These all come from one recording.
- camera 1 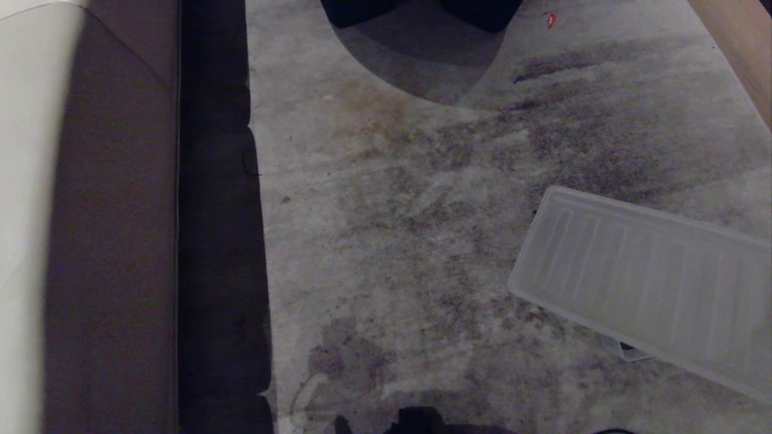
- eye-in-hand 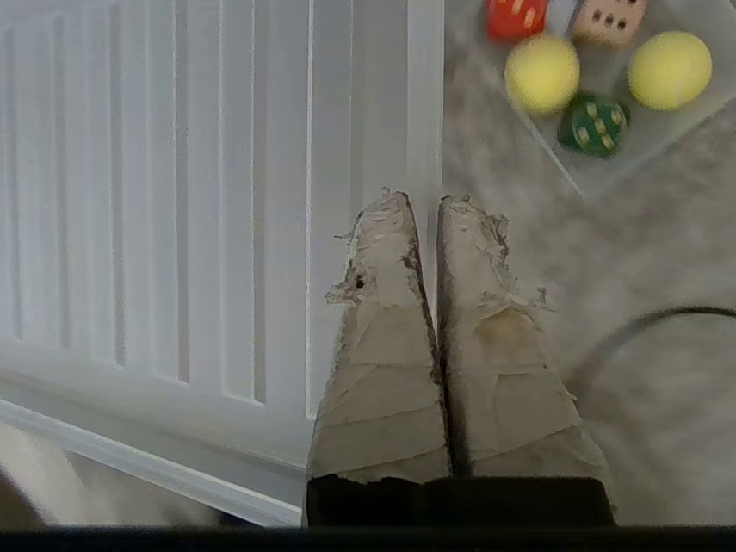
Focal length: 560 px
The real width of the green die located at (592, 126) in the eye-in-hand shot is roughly six centimetres.
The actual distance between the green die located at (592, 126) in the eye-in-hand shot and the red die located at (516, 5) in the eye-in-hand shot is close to thirteen centimetres.
